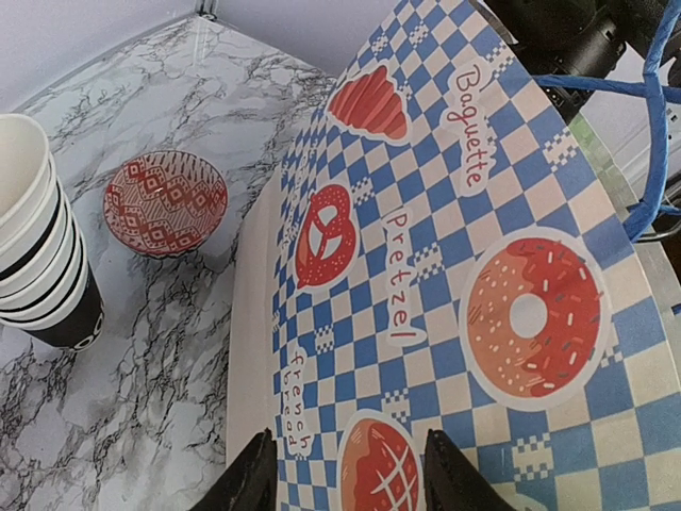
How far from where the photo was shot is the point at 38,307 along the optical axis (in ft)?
0.506

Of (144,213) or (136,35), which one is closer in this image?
(144,213)

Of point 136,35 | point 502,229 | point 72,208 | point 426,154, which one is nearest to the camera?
point 502,229

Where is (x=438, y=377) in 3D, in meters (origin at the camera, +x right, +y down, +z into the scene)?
(0.028, 0.035, 0.104)

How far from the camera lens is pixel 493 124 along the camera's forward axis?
4.29 inches

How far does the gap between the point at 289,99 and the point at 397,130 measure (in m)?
0.419

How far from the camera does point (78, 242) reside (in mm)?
179

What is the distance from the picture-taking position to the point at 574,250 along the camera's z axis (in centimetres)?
8.1

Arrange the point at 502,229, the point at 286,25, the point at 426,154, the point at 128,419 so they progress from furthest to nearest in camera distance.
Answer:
the point at 286,25
the point at 128,419
the point at 426,154
the point at 502,229

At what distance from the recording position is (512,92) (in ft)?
0.342

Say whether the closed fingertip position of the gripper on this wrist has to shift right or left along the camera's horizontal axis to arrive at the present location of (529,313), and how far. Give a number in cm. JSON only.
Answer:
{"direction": "right", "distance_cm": 4.8}

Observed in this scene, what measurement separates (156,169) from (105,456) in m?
0.272

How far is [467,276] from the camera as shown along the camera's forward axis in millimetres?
106

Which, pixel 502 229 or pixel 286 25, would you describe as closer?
pixel 502 229

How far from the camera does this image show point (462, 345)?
0.101m

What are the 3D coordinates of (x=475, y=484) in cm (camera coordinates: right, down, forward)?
(2.7, 4.7, 6.3)

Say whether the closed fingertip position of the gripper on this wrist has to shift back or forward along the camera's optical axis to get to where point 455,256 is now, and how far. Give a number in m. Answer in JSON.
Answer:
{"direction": "forward", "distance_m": 0.018}

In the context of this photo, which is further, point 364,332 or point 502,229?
point 364,332

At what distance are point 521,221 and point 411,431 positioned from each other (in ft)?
0.239

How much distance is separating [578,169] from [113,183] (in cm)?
34.5

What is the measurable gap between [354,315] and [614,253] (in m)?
0.099

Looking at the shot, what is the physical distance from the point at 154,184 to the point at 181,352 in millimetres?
173

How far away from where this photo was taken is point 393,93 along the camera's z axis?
0.160 m

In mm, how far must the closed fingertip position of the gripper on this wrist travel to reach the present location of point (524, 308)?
62

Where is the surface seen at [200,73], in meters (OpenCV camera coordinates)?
(-0.227, -0.291, 0.472)

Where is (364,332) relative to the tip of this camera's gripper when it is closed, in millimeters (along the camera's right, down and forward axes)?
(6, -26, 44)

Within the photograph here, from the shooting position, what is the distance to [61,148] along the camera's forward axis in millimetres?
328
